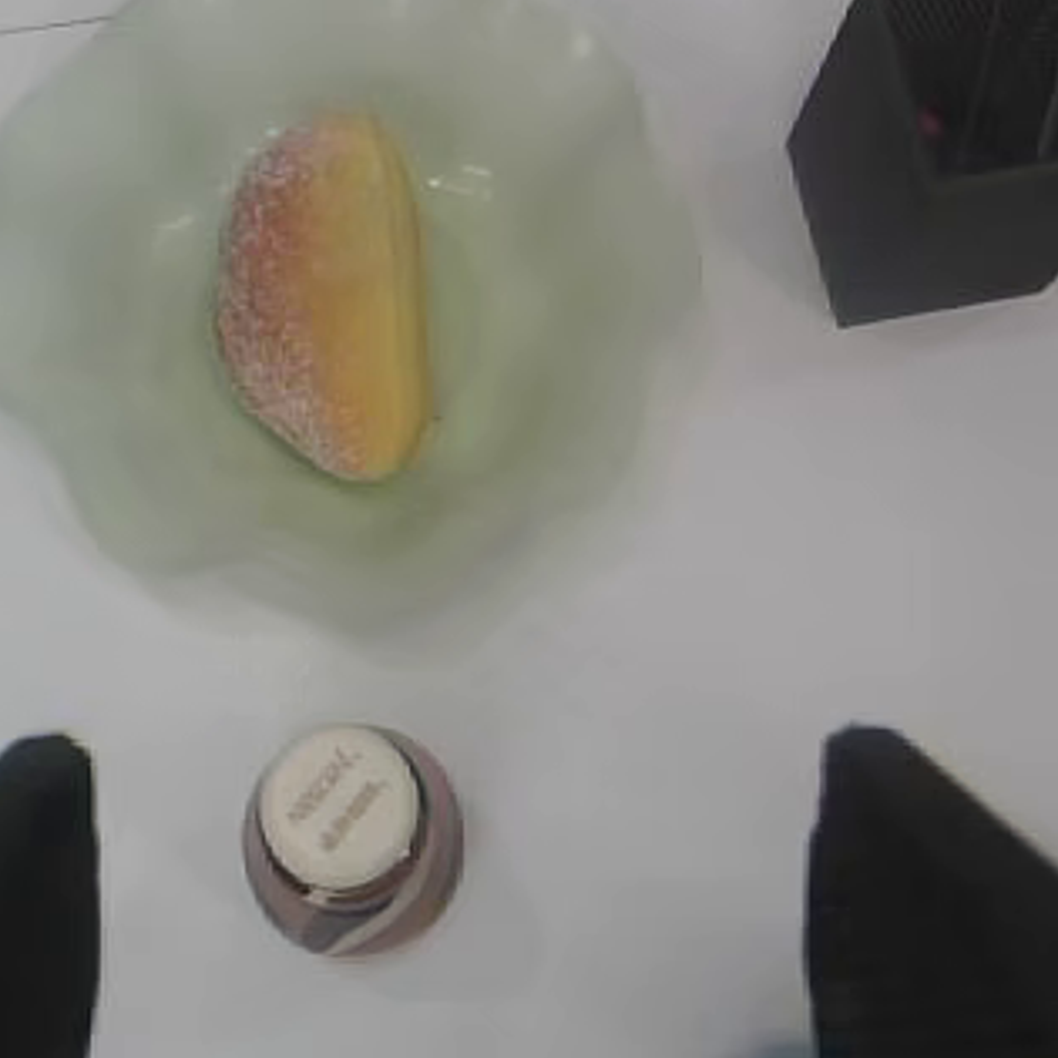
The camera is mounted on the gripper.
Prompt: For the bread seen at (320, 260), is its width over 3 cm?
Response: yes

